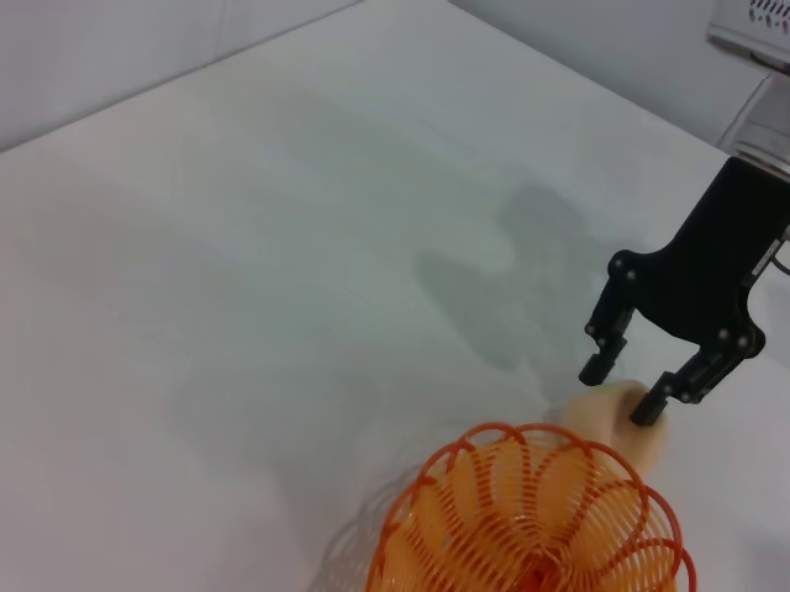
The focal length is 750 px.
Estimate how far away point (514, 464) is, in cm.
35.8
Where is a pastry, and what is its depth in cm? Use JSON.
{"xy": [604, 413], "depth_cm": 43.2}
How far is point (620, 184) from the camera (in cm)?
68.2
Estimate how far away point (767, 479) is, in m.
0.47
